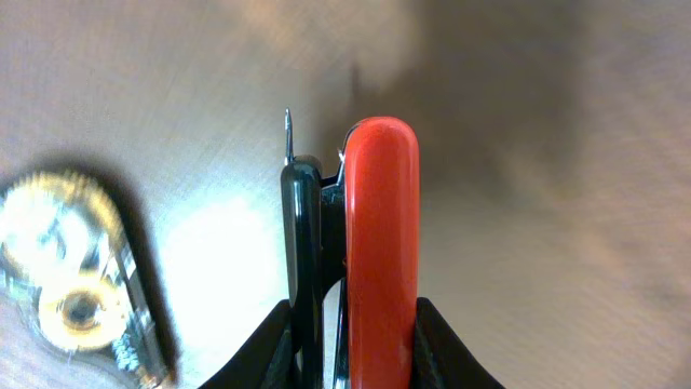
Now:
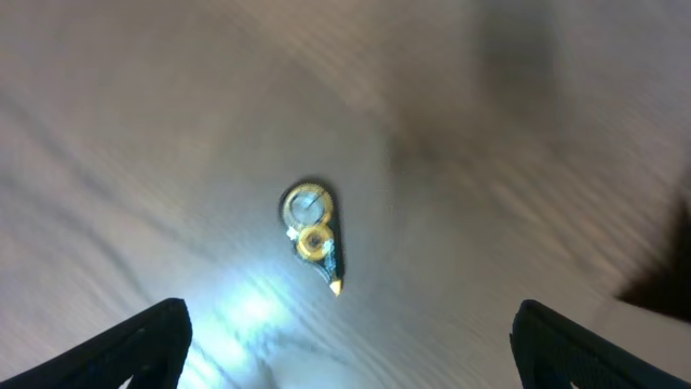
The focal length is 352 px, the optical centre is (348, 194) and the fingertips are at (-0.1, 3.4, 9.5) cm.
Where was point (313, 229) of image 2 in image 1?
[74, 290]
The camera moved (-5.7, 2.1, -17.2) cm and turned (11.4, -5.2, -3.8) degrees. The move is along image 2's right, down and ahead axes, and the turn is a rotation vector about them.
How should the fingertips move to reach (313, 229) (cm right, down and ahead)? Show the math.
Same point in image 1: (74, 290)
Lens distortion: small
Corrected for the turn = (74, 290) rotated by (-11.4, 5.2, 3.8) degrees = (97, 343)
Disparity in x = 97 - 313 = -216 px
Pixels from centre = 97 - 348 = -251 px
Depth = (focal length · move right - pixels from centre · move ahead) / disparity = (352 · (-5.7) - (-251) · (-17.2)) / (-216) = (-2006.4 - 4317.2) / (-216) = -6323.6 / (-216) = 29.3 cm
Right of the camera = (x - centre x) · depth / focal length = (313 - 348) · 29.3 / 352 = -2.9 cm
Down from the camera = (y - centre y) · depth / focal length = (229 - 194) · 29.3 / 352 = 2.9 cm
From the fingertips = (right, down, depth) - fingertips = (-2.9, 2.9, 29.3) - (-0.1, 3.4, 9.5) = (-2.8, -0.5, 19.8) cm
Between the fingers? no
